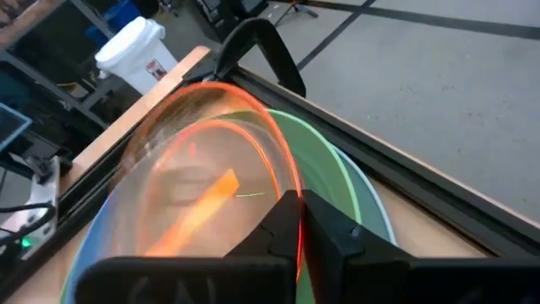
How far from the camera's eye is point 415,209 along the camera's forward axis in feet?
0.547

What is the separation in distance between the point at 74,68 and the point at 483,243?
3.256 m

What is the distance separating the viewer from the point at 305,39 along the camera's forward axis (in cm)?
183.2

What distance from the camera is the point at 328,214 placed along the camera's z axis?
0.267 ft

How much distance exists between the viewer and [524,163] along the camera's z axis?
864 millimetres

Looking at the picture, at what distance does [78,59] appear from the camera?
2.678 metres

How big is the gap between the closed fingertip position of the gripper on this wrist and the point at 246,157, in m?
0.053

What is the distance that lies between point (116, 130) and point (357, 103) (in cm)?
112.6

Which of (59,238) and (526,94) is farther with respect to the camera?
(526,94)

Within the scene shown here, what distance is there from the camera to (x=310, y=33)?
1849 millimetres

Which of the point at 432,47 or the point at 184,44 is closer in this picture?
the point at 432,47

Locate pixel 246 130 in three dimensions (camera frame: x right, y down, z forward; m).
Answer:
(-0.013, -0.014, 0.155)

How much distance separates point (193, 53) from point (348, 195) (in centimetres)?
41.6

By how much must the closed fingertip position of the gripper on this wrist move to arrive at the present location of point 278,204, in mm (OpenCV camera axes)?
(-8, -2, -20)

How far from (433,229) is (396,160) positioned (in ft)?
0.144

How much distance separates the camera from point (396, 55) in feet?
4.513

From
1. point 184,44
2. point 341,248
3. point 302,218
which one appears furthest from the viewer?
point 184,44

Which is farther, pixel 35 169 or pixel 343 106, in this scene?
pixel 343 106

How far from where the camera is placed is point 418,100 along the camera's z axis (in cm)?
117.1

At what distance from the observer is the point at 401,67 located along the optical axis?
1321 mm

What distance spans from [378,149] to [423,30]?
1.538 metres

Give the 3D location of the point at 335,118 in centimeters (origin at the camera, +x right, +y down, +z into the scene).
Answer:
(4.9, -2.7, 20.9)

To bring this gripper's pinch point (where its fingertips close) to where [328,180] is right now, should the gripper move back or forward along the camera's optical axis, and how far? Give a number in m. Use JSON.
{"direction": "forward", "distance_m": 0.052}

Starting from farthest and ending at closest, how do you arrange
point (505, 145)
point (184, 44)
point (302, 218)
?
point (184, 44) → point (505, 145) → point (302, 218)

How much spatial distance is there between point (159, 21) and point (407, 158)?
389.8 cm

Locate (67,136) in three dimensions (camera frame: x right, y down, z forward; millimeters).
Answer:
(-1610, -145, 2155)

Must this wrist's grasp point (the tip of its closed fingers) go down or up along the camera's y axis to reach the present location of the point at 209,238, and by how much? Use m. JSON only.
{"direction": "down", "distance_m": 0.028}
